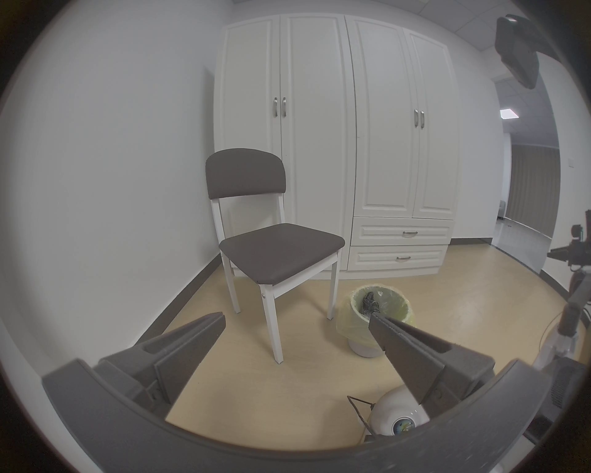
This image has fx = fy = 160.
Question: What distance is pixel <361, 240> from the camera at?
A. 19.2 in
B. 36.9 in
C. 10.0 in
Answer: B

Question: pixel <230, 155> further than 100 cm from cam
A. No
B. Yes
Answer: A

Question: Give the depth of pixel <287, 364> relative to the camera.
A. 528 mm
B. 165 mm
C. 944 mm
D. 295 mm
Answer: A

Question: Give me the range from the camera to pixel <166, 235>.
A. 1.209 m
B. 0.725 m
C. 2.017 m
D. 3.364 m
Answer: B

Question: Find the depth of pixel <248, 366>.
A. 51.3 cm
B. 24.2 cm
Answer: A

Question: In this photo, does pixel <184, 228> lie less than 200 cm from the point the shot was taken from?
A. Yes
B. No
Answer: A

